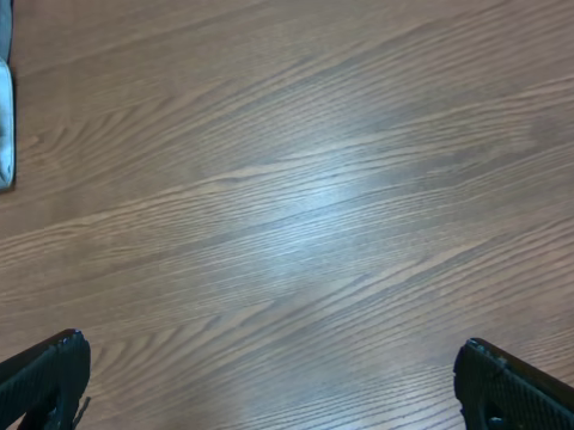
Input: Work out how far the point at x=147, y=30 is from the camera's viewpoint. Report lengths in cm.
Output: 50.6
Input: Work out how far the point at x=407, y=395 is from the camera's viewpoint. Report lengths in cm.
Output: 43.8
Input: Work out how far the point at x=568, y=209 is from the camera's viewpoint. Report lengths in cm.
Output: 46.2
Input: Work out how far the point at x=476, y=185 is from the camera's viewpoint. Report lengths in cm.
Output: 46.8
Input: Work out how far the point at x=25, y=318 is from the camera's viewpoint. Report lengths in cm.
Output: 45.8
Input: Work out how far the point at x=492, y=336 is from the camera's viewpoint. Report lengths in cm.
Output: 44.5
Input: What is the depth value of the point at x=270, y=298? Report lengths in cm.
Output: 45.6
